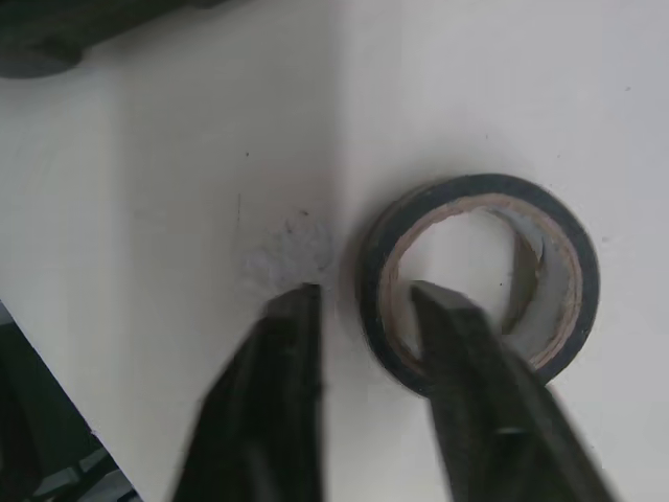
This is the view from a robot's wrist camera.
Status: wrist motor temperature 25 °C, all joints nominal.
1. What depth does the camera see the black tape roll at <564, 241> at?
about 0.092 meters
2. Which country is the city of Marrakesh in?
Morocco
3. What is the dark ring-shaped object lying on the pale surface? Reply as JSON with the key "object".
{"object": "roll of tape"}
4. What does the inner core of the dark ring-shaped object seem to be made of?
The inner core seems to be made of cardboard.
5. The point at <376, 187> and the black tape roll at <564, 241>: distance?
about 0.044 meters
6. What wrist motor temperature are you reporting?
My wrist motor temperature is 25 °C.
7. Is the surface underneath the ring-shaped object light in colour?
Yes, the surface underneath it is light in colour.
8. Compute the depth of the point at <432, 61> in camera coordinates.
about 0.098 meters
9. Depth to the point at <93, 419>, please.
about 0.108 meters
